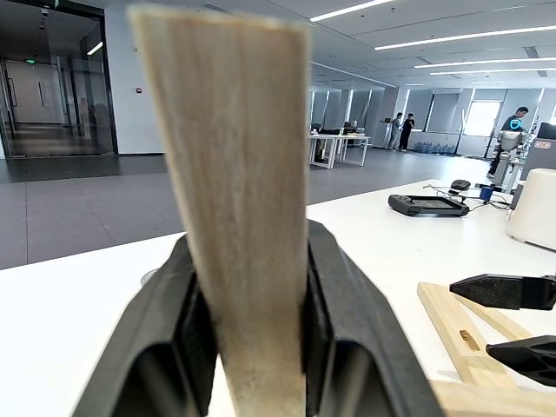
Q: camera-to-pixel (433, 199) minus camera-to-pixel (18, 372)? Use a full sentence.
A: With pixel (18, 372) set to zero depth, pixel (433, 199) sits at 609 mm.
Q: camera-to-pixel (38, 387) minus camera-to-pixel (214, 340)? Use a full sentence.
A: With pixel (214, 340) set to zero depth, pixel (38, 387) sits at 141 mm.
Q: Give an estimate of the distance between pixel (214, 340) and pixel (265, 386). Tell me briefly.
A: The straight-line distance between pixel (214, 340) and pixel (265, 386) is 21 mm.
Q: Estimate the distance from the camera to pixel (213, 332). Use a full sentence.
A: The distance from the camera to pixel (213, 332) comes out to 65 mm.
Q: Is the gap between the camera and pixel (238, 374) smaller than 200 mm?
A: Yes.
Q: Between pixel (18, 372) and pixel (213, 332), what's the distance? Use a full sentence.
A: The vector from pixel (18, 372) to pixel (213, 332) has a length of 269 mm.
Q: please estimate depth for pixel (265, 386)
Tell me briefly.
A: The range from the camera to pixel (265, 386) is 73 mm.
